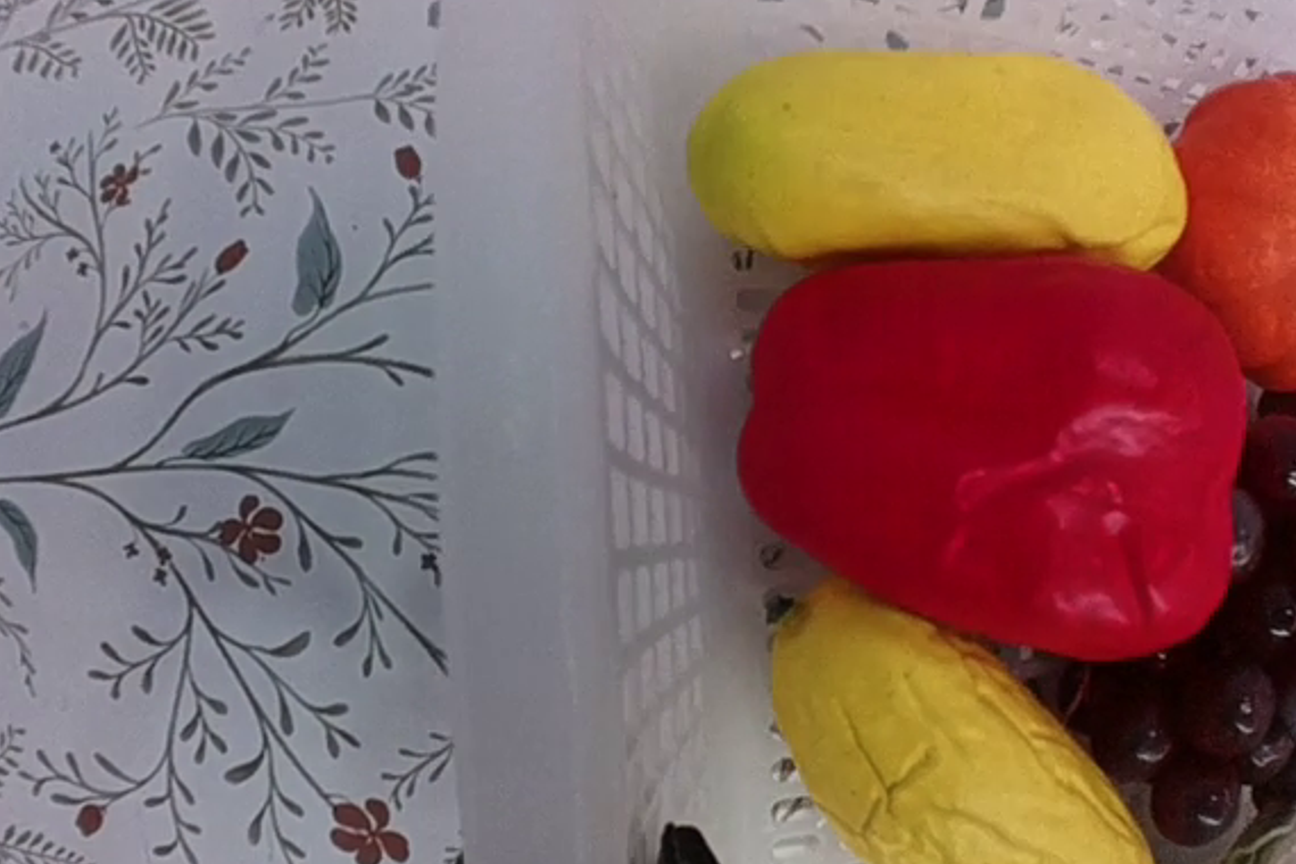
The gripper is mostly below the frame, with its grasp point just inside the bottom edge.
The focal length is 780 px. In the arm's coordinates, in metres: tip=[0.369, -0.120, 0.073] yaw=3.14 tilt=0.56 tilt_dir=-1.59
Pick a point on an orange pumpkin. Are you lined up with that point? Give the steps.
Orange pumpkin: at (1244, 258)
Where the gripper would land: (586, 857)
Gap right in the picture ≈ 0.136 m
Gap up in the picture ≈ 0.095 m
Picture right, in the arm's axes = (cos(yaw), sin(yaw)) = (cos(3.14), sin(3.14)) = (-1.000, 0.002)
Picture up, in the arm's axes = (-sin(yaw), cos(yaw)) = (-0.002, -1.000)
Move = gap right · picture right + gap up · picture up = 0.136 · (-1.000, 0.002) + 0.095 · (-0.002, -1.000) = (-0.136, -0.095) m
New position = tip + move = (0.369, -0.120) + (-0.136, -0.095) = (0.233, -0.215) m
Length of the move = √((-0.136)² + (-0.095)²) = 0.166 m
Lined up (within 0.02 m)? 0.166 ≥ 0.02, so no
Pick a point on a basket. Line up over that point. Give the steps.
Basket: at (549, 167)
Where the gripper would land: (586, 857)
Gap right in the picture ≈ -0.003 m
Gap up in the picture ≈ 0.074 m
Picture right, in the arm's axes = (cos(yaw), sin(yaw)) = (cos(3.14), sin(3.14)) = (-1.000, 0.002)
Picture up, in the arm's axes = (-sin(yaw), cos(yaw)) = (-0.002, -1.000)
Move = gap right · picture right + gap up · picture up = -0.003 · (-1.000, 0.002) + 0.074 · (-0.002, -1.000) = (0.003, -0.074) m
New position = tip + move = (0.369, -0.120) + (0.003, -0.074) = (0.372, -0.194) m
Length of the move = √(0.003² + (-0.074)²) = 0.074 m
Lined up before the move (within 0.02 m)? 0.074 ≥ 0.02, so no
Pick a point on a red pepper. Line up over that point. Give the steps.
Red pepper: at (997, 442)
Where the gripper would land: (586, 857)
Gap right in the picture ≈ 0.061 m
Gap up in the picture ≈ 0.055 m
Picture right, in the arm's axes = (cos(yaw), sin(yaw)) = (cos(3.14), sin(3.14)) = (-1.000, 0.002)
Picture up, in the arm's axes = (-sin(yaw), cos(yaw)) = (-0.002, -1.000)
Move = gap right · picture right + gap up · picture up = 0.061 · (-1.000, 0.002) + 0.055 · (-0.002, -1.000) = (-0.061, -0.055) m
New position = tip + move = (0.369, -0.120) + (-0.061, -0.055) = (0.308, -0.175) m
Length of the move = √((-0.061)² + (-0.055)²) = 0.082 m
Lined up before the move (within 0.02 m)? 0.082 ≥ 0.02, so no
